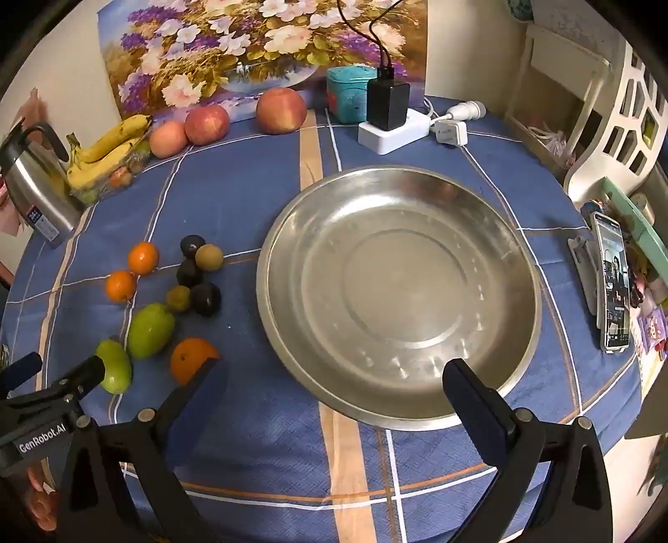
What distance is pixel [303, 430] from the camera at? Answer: 0.160m
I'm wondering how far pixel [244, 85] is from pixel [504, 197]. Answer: 0.441m
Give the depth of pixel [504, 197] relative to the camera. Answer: 0.260m
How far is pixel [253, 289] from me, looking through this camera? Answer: 0.213m
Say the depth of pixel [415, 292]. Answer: 0.208m
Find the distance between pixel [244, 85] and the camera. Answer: 0.319m
